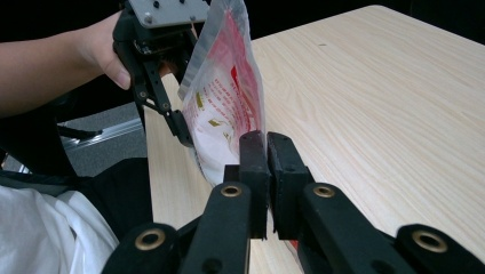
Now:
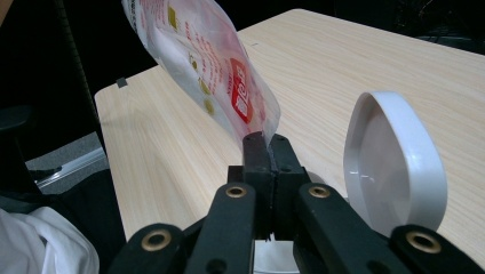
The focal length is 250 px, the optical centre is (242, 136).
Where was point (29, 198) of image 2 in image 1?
[66, 181]
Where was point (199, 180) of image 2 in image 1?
hidden
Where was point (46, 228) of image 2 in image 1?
[76, 220]
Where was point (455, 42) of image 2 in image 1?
out of view
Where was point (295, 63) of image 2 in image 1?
[368, 76]
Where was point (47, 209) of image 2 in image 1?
[79, 195]
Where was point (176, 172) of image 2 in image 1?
hidden
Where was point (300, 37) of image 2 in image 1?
[376, 42]
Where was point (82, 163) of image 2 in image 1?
[121, 131]
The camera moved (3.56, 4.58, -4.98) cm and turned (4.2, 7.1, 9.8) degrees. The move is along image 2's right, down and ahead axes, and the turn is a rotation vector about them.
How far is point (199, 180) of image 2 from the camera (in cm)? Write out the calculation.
Same point in image 1: hidden, so can't triangulate
Estimated depth ~ 32.9 cm
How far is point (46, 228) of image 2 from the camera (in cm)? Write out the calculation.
Same point in image 1: (76, 220)
Lens distortion: small
Corrected for the turn = (76, 220) rotated by (-4.2, -7.1, -9.8) degrees = (42, 284)
Parallax in y = 284 - 228 = 56 px
Pixels from centre = 284 - 136 = 148 px
Depth = (focal length * move down - pixels from centre * move ahead) / parallax = (250 * 4.58 - 148 * (-4.98)) / 56 = (1145 - (-737.04)) / 56 = 1882.04 / 56 = 33.6 cm
